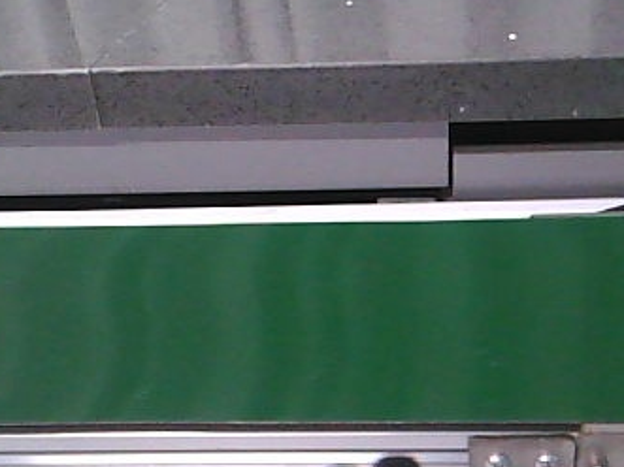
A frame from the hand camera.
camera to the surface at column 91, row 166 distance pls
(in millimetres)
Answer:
I'd say 626 millimetres.
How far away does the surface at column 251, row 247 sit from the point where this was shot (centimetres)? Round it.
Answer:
The depth is 41 centimetres.
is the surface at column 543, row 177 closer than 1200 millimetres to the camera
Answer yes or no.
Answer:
Yes.
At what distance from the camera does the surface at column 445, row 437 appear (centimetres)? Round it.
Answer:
Somewhere near 29 centimetres.
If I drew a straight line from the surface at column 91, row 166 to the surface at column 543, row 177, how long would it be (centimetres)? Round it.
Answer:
About 30 centimetres, straight-line.
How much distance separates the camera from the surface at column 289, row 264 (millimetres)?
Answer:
Roughly 393 millimetres from the viewpoint.
